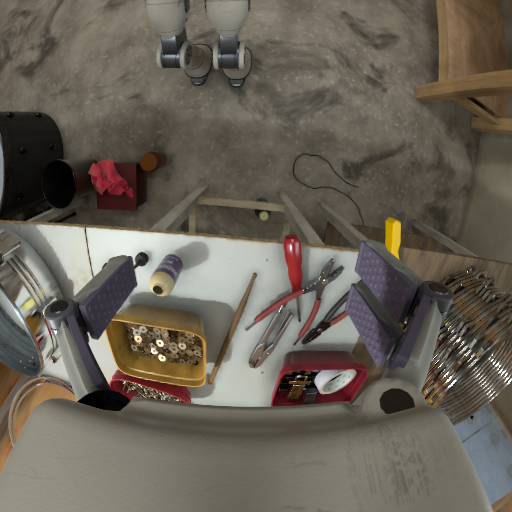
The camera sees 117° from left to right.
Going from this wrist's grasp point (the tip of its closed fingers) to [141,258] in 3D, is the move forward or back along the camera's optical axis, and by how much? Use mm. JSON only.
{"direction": "forward", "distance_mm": 274}

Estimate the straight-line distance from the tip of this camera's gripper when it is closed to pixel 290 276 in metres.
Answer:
0.30

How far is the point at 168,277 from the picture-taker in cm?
35.3

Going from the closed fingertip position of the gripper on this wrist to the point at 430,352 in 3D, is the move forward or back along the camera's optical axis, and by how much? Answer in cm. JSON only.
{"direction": "back", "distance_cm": 7.5}

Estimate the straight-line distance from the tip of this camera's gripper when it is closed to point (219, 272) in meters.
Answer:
0.31

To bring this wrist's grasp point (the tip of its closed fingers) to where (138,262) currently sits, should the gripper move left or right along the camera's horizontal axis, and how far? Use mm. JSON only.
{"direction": "left", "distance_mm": 195}

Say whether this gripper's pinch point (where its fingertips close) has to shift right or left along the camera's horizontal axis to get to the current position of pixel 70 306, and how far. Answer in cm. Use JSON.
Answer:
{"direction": "left", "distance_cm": 6.6}

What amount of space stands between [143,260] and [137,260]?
0.01 meters

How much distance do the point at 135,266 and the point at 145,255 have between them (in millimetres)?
33

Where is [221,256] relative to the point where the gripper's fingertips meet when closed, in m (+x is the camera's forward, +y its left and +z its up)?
(0.293, 0.052, 0.009)

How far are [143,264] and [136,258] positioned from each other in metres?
0.02

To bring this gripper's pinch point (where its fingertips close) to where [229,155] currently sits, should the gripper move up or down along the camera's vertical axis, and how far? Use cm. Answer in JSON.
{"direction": "up", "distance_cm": 45.9}

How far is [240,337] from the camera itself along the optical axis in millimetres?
501

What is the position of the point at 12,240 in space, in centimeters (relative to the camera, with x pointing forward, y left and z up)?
(35.7, 52.8, 3.4)

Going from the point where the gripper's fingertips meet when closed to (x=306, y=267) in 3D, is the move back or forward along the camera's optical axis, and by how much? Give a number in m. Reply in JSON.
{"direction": "forward", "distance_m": 0.306}

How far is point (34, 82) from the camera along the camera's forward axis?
766mm

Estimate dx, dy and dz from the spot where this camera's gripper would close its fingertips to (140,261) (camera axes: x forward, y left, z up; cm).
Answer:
(27.0, 19.3, 0.0)

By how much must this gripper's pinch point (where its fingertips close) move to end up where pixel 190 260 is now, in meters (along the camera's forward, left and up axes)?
(0.294, 0.107, 0.002)

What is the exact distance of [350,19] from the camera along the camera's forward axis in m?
0.75

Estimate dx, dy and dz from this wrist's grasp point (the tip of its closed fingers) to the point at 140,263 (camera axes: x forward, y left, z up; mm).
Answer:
(269, 193, -3)
